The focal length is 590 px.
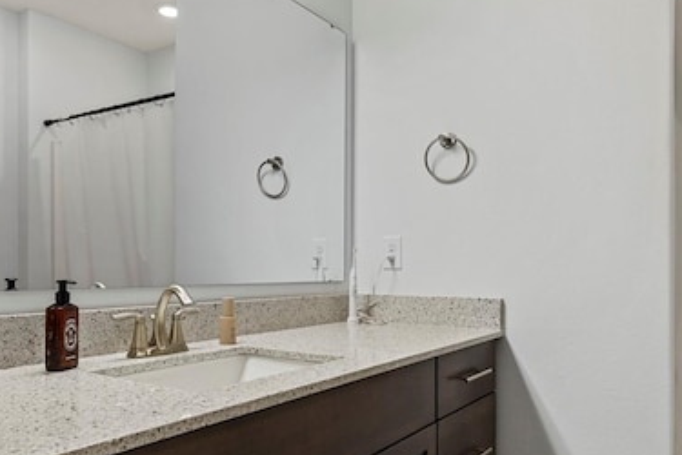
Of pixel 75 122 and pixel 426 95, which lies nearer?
pixel 75 122

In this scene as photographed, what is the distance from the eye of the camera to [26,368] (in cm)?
107

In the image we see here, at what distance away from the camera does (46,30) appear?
1.24 metres

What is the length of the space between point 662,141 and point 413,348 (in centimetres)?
89

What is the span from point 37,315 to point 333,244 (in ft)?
3.58

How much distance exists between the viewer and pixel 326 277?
2.02 metres

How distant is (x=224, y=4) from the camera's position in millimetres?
1727

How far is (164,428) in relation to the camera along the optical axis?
71cm

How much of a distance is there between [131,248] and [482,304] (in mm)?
1052

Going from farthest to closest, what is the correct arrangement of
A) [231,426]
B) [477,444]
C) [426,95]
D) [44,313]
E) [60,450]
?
[426,95] > [477,444] > [44,313] > [231,426] > [60,450]

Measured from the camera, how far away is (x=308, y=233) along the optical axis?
1974 millimetres

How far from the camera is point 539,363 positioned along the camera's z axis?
175 cm

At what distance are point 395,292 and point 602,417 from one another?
0.72 meters

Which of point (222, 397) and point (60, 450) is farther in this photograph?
point (222, 397)

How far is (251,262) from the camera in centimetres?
177

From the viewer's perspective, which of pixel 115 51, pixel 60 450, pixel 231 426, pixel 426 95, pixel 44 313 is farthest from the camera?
pixel 426 95

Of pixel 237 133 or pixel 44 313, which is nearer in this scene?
pixel 44 313

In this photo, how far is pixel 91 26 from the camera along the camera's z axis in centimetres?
134

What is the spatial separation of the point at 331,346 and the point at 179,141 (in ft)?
2.21

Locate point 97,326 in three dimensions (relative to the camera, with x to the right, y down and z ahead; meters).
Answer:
(-0.53, 0.22, 1.25)

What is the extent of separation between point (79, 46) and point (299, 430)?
0.97m

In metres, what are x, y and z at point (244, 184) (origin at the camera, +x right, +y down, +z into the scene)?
(-0.30, -0.13, 1.79)

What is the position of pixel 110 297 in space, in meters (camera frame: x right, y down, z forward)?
(-0.54, 0.16, 1.33)
